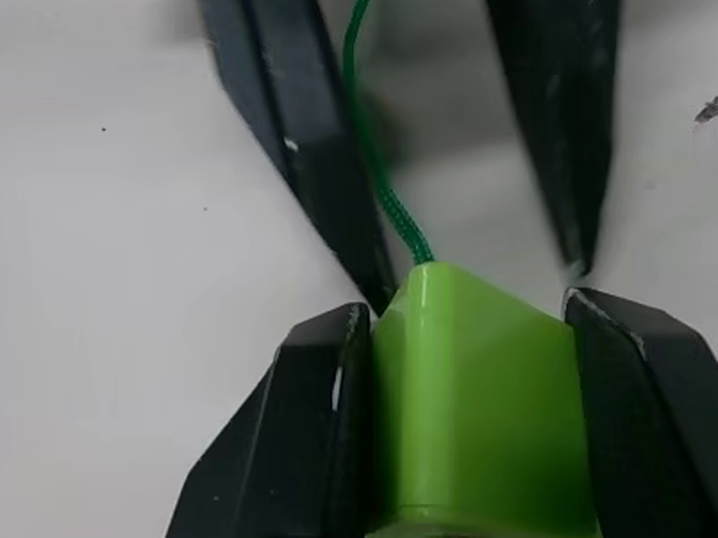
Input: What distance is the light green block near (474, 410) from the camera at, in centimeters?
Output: 7.7 cm
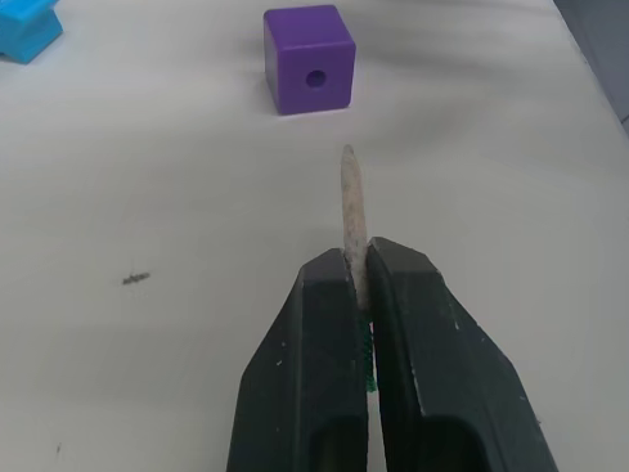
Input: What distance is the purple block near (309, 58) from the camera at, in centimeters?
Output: 17.3 cm
